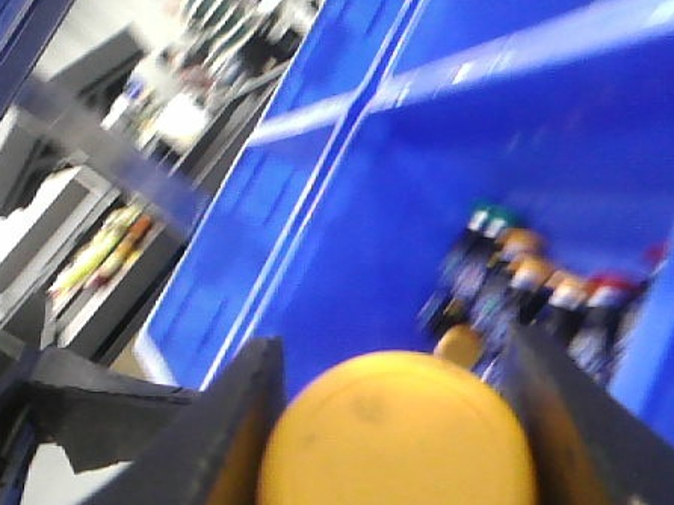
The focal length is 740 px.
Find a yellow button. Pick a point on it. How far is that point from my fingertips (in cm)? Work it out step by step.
Where the fingertips would meet: pixel (396, 387), depth ≈ 11.7 cm
Yellow button: pixel (396, 463), depth ≈ 8.1 cm
Ahead = object depth - fingertip depth = 8.1 - 11.7 = -3.6 cm
Right of the fingertips ≈ 0.0 cm
Down from the fingertips ≈ -0.2 cm
Total distance = sqrt(ahead^2 + right^2 + down^2) = sqrt((-3.6)^2 + 0.0^2 + (-0.2)^2) = 3.6 cm
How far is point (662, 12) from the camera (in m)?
0.321
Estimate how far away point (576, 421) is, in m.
0.085
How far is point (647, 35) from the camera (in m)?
0.329
